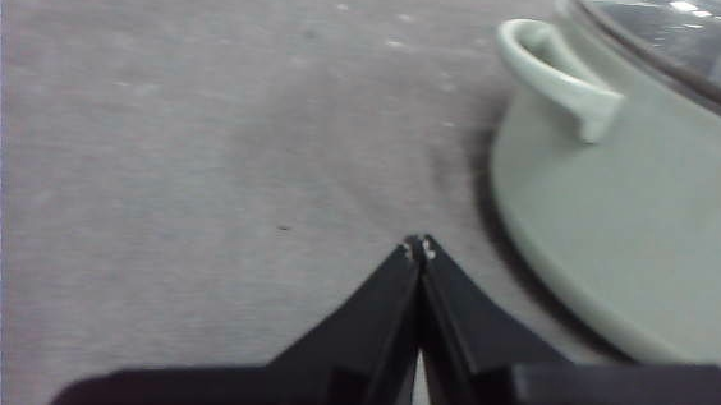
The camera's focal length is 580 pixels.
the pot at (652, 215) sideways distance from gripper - Right: 94 millimeters.
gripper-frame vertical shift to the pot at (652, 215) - Down: 39 millimeters.
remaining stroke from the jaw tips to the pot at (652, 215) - 93 millimeters.
